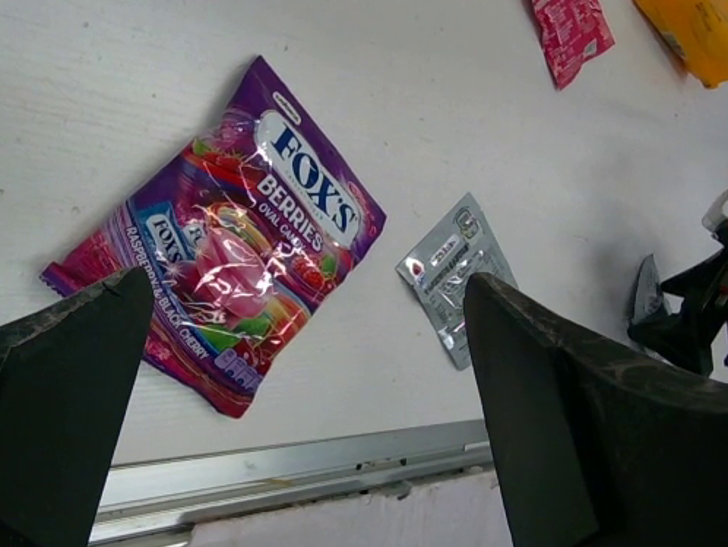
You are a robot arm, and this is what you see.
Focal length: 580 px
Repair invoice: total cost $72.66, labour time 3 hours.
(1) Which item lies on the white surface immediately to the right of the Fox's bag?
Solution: A small silver-grey packet lies just to the right of the Fox's bag.
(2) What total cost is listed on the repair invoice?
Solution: The total cost listed is $72.66.
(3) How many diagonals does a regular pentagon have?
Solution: A regular pentagon has five diagonals.
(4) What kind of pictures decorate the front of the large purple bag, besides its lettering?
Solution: It is decorated with colourful pictures of berries and shiny candies.
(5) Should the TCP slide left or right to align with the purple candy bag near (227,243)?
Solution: left
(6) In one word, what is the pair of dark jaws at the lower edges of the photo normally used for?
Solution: Gripping
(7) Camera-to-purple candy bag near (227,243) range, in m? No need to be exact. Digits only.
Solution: 0.30
